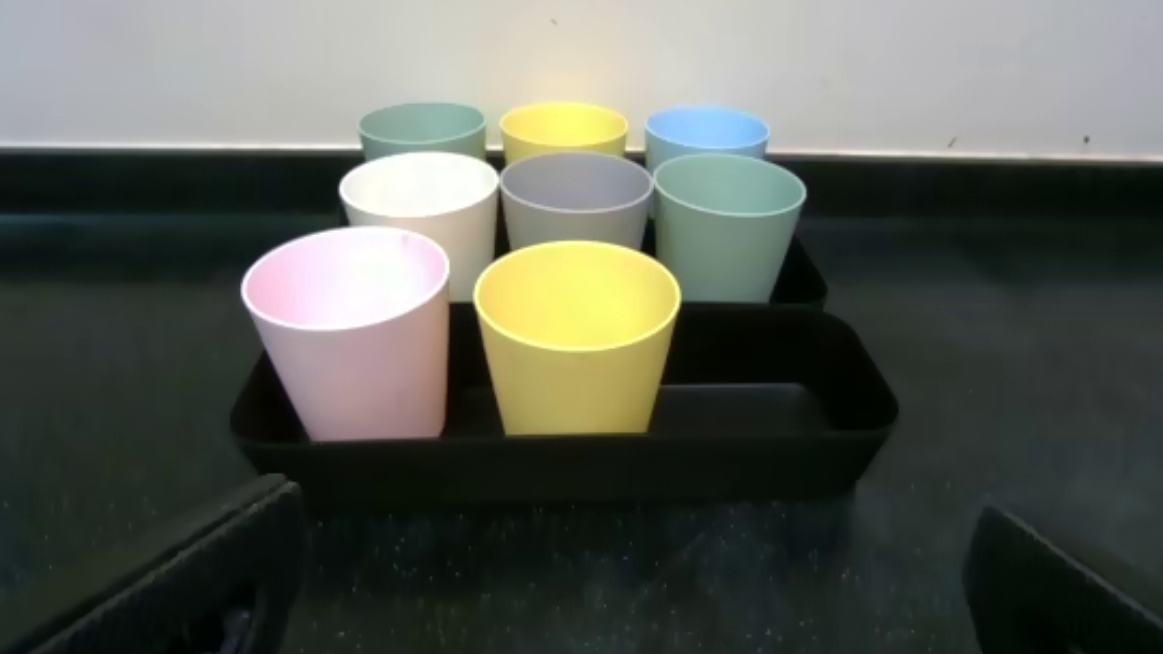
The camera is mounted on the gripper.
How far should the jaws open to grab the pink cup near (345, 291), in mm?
about 65 millimetres
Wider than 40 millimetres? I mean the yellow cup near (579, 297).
yes
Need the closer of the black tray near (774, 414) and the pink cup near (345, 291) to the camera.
the pink cup
